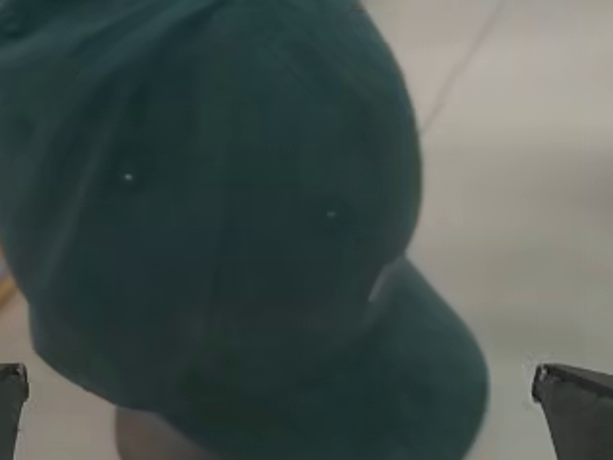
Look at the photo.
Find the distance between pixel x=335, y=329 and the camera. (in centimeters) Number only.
24.9
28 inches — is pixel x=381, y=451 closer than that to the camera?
Yes
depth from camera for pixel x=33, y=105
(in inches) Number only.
8.0
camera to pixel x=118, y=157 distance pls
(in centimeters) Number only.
20.1
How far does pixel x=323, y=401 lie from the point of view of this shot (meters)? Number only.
0.274
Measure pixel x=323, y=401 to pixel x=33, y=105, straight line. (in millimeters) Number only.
143
